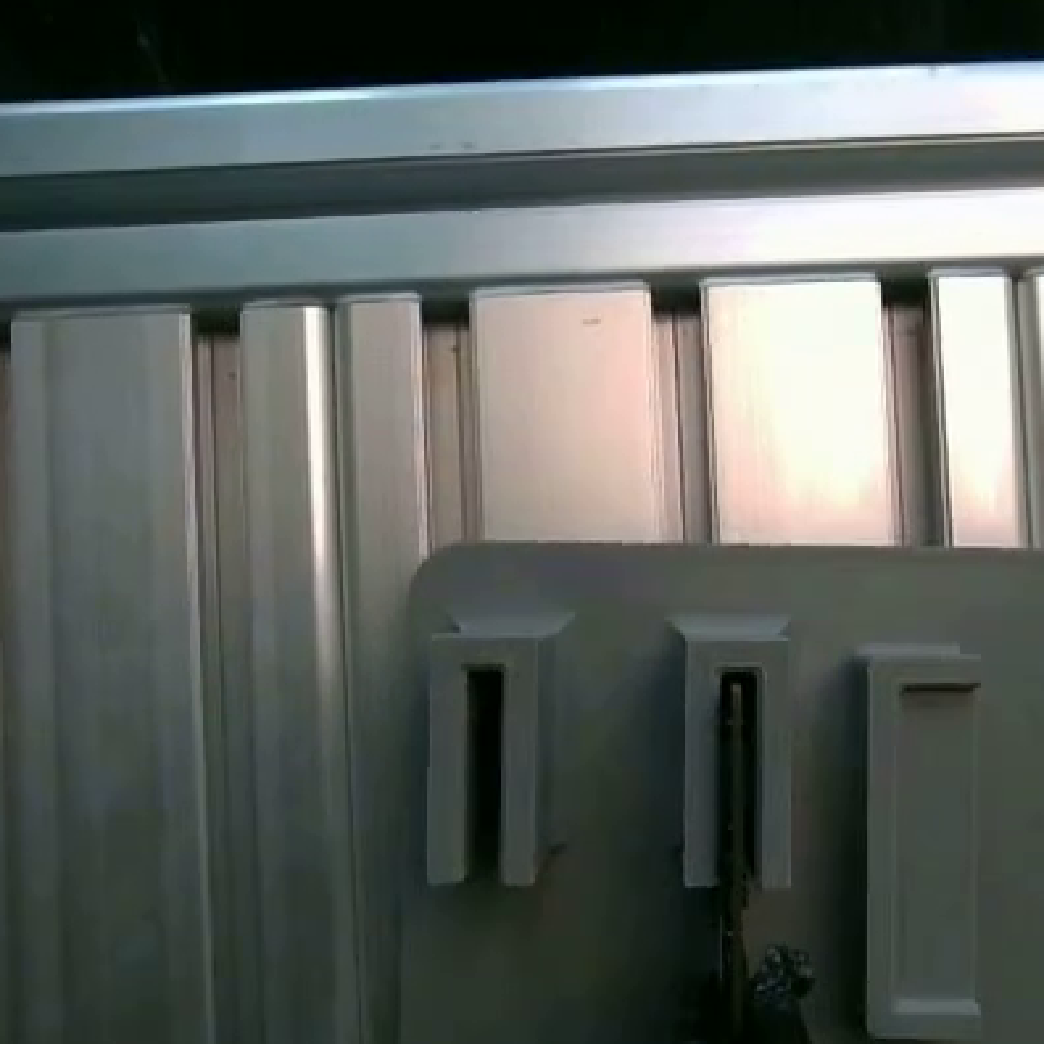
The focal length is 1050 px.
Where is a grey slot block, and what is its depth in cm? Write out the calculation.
Location: (924, 747)
Endpoints: (921, 647), (921, 1040)
Size in the image = 1040 − 647 = 393 px
Real size ≈ 5.9 cm
Depth = focal length × real size / size in the image = 1050 × 5.9 / 393 = 15.8 cm
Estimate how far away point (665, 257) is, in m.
0.180
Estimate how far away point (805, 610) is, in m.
0.171
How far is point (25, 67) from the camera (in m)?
1.004
